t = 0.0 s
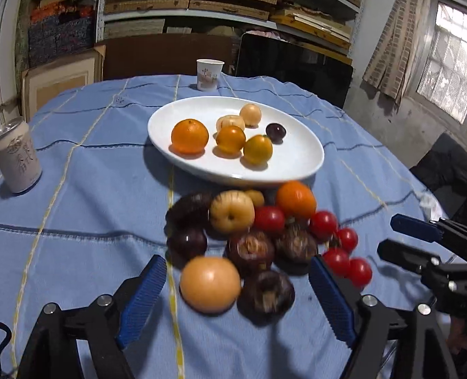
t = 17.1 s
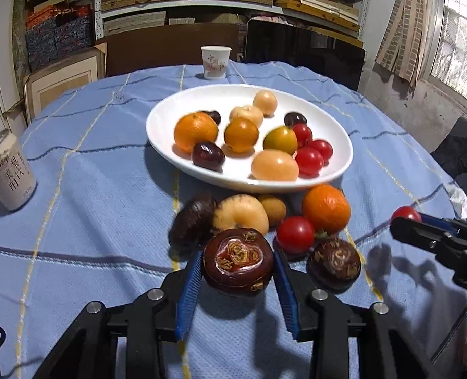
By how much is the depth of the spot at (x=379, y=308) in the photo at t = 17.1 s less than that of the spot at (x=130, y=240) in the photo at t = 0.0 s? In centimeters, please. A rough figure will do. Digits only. 10
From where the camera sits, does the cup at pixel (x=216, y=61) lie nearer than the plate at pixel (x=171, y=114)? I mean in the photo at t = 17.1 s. No
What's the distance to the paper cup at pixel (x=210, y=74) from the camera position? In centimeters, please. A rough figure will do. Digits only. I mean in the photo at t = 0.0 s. 48
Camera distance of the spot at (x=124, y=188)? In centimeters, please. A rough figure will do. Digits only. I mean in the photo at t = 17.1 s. 19
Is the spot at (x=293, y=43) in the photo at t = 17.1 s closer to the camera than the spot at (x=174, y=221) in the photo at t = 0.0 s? No
